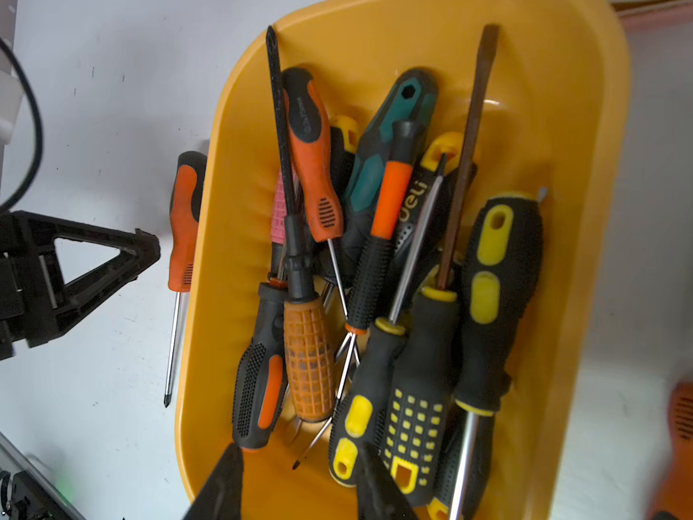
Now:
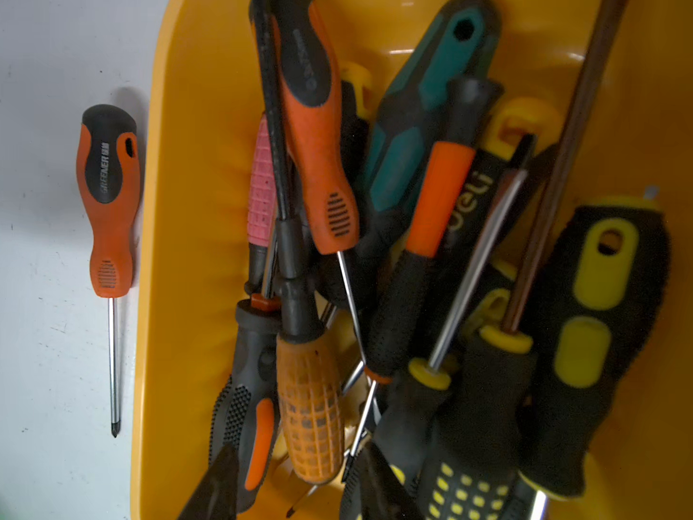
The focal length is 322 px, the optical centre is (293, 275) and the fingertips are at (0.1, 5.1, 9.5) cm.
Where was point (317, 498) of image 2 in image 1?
[317, 449]
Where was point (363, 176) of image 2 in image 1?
[347, 189]
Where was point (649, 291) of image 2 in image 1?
[528, 253]
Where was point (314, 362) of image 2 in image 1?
[309, 318]
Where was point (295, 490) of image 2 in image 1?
[300, 446]
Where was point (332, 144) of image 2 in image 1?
[323, 167]
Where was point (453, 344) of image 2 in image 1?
[405, 302]
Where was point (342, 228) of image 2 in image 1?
[329, 221]
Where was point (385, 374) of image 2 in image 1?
[361, 328]
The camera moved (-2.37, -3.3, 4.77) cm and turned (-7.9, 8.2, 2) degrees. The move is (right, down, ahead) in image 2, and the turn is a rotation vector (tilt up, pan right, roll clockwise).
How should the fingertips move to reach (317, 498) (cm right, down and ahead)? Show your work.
Same point in image 1: (317, 449)
Lens distortion: small
Corrected for the turn = (317, 449) rotated by (7.9, -8.2, -2) degrees = (276, 395)
Parallax in y = 395 - 498 = -103 px
Pixels from centre = 395 - 275 = 120 px
Depth = (focal length × move down - pixels from centre × move ahead) / parallax = (322 × (-3.3) - 120 × 4.77) / (-103) = (-1062.6 - 572.4) / (-103) = -1635 / (-103) = 15.9 cm
Right of the camera ≈ 1.2 cm
Down from the camera ≈ 10.3 cm
Offset = (right, down, depth) - fingertips = (1.2, 10.3, 15.9) - (0.1, 5.1, 9.5) = (1.1, 5.2, 6.4) cm
Between the fingers? no
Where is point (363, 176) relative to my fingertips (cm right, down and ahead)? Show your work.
Same point in image 1: (347, 189)
Lens distortion: small
Corrected for the turn = (347, 189) rotated by (7.9, -8.2, -2) degrees = (298, 140)
Parallax in x = 298 - 363 = -65 px
Pixels from centre = 298 - 293 = 5 px
Depth = (focal length × move right - pixels from centre × move ahead) / parallax = (322 × (-2.37) - 5 × 4.77) / (-65) = (-763.14 - 23.85) / (-65) = -786.99 / (-65) = 12.1 cm
Right of the camera ≈ 2.6 cm
Down from the camera ≈ -3.5 cm
Offset = (right, down, depth) - fingertips = (2.6, -3.5, 12.1) - (0.1, 5.1, 9.5) = (2.5, -8.6, 2.6) cm
Between the fingers? no
